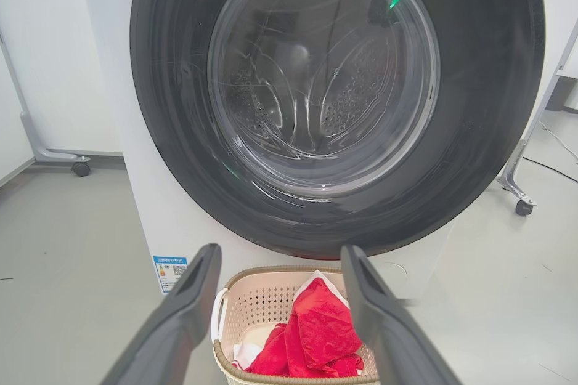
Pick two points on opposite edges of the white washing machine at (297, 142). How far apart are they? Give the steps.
Actual size ~ 52.5 cm
Edge pixels: (121, 142), (516, 142)
Size in pixels = 516 - 121 = 395 px
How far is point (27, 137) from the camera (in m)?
1.07
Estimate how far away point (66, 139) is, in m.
1.12
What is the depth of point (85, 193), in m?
1.05
